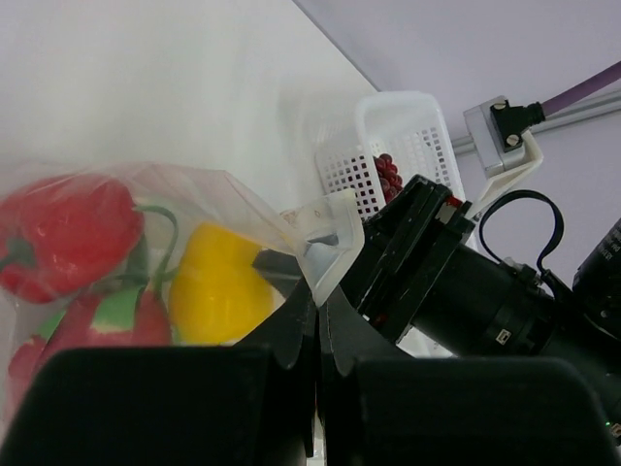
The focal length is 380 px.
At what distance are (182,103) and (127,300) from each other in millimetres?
213

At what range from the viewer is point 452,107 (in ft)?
2.399

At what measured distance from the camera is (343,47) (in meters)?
0.621

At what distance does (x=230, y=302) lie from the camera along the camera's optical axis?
25.3 cm

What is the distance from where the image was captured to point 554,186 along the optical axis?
0.687 meters

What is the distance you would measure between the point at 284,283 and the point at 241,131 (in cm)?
25.4

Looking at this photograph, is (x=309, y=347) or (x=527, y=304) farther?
(x=527, y=304)

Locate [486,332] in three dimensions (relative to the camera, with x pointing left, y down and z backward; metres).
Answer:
(-0.085, 0.049, -0.187)

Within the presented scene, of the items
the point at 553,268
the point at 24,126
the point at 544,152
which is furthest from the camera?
the point at 544,152

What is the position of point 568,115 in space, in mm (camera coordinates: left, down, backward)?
(-469, -220, -695)

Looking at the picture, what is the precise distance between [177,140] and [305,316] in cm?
31.4

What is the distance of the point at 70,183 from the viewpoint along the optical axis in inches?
10.76

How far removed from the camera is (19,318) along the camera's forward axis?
23.9 centimetres

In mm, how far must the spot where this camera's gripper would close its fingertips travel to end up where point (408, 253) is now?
58

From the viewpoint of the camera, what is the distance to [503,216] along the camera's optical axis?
73.4 centimetres

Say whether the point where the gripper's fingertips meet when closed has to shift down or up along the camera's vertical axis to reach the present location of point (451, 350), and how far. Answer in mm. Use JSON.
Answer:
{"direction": "down", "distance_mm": 44}

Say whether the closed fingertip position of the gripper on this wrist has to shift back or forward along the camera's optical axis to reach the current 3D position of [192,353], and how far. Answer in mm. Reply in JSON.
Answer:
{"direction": "back", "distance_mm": 115}

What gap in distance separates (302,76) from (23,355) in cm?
44.5

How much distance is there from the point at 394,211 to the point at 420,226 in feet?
0.056

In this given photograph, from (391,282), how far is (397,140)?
49.3cm

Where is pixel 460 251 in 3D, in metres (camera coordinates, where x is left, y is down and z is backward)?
(-0.077, 0.010, -0.202)

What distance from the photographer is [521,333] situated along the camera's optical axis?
183 mm

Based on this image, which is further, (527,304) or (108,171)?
(108,171)

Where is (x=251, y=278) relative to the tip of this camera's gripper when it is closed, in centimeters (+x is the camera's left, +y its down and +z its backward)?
(4.5, 1.1, -11.1)

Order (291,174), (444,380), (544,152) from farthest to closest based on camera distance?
(544,152) > (291,174) > (444,380)

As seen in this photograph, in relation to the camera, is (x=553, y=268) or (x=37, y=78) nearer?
(x=37, y=78)

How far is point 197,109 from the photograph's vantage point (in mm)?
385
